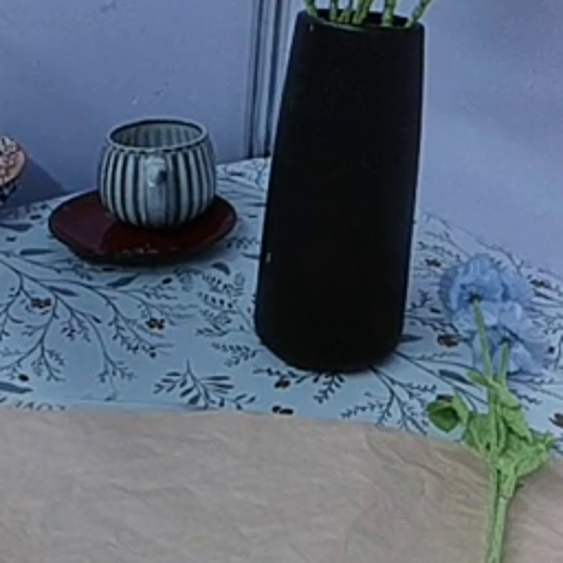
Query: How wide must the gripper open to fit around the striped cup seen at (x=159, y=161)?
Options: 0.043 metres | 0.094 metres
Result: 0.094 metres
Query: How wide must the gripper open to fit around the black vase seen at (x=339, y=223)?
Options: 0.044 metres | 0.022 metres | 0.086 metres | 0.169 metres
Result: 0.086 metres
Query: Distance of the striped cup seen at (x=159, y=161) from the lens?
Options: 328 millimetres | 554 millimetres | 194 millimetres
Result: 554 millimetres
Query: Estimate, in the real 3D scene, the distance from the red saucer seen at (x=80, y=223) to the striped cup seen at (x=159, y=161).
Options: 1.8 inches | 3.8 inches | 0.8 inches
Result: 3.8 inches
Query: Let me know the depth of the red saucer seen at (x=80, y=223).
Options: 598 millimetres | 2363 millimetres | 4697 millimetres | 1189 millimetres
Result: 598 millimetres
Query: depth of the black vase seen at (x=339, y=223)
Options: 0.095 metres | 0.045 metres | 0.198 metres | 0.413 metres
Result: 0.413 metres
